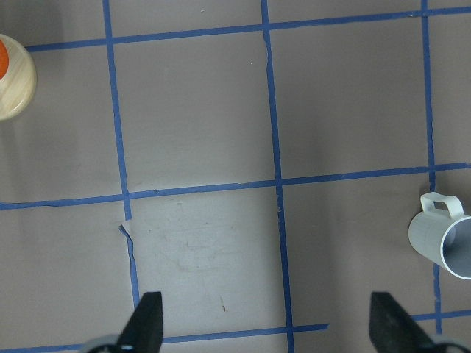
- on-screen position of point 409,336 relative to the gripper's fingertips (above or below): Below.
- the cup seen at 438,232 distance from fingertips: 0.398 m.
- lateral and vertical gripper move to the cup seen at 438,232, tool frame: Right 0.258 m / down 0.050 m.
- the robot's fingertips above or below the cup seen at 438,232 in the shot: Below.
